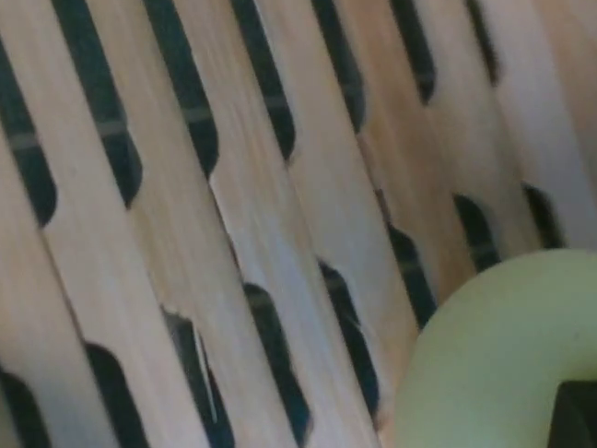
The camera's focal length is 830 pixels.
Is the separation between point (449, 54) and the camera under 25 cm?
Yes
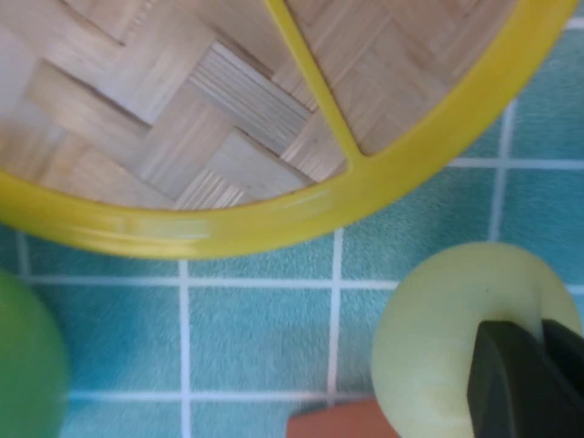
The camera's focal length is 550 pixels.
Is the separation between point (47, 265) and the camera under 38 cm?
Yes
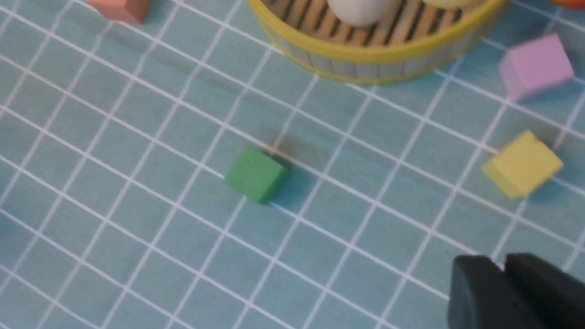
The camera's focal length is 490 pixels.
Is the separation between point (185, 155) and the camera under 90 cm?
Yes
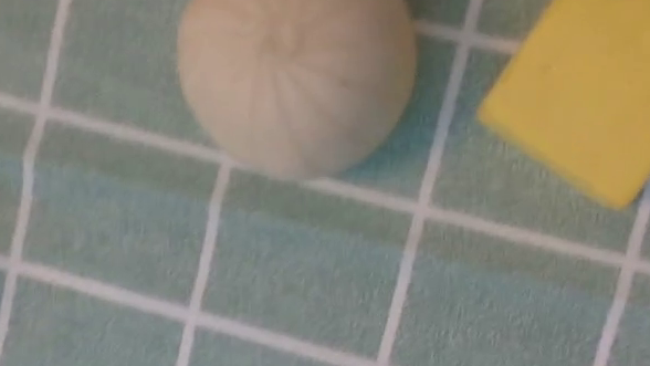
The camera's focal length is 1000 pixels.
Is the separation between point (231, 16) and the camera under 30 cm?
Yes
